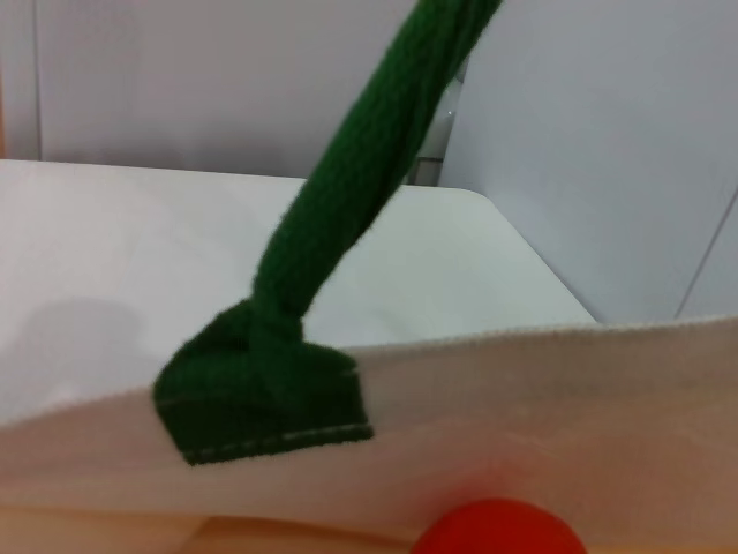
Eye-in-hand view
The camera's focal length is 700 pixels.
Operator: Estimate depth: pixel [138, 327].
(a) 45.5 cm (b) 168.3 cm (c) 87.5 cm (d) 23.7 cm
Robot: (a) 45.5 cm
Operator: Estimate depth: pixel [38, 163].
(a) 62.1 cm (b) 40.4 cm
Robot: (a) 62.1 cm
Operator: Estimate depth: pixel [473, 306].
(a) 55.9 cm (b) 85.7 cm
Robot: (a) 55.9 cm
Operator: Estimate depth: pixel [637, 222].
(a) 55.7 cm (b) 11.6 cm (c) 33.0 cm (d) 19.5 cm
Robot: (a) 55.7 cm
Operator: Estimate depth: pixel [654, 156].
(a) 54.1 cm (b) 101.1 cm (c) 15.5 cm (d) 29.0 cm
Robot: (a) 54.1 cm
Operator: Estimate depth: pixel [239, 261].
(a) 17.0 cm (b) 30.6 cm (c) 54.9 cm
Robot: (c) 54.9 cm
